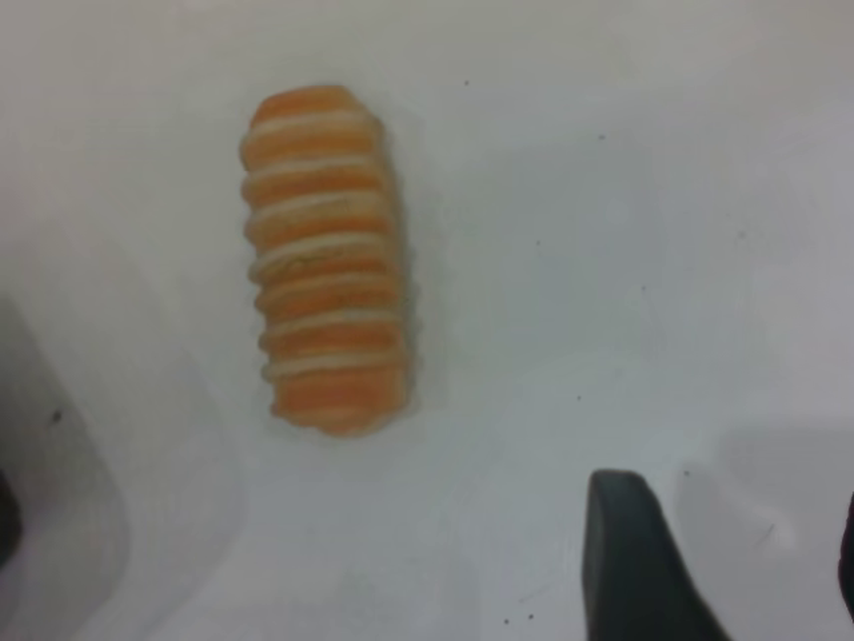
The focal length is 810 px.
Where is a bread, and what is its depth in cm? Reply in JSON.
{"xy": [318, 187], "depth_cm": 32.3}
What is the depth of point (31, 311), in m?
0.397
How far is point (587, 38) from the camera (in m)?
0.344
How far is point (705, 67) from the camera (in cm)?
32.7
